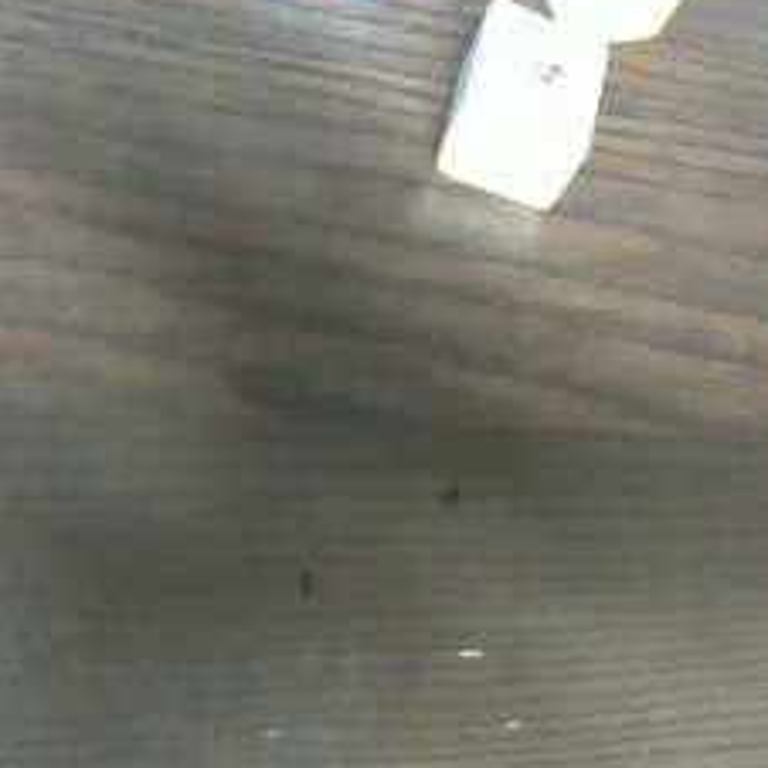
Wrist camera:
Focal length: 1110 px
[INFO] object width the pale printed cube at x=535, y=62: 3.1 cm
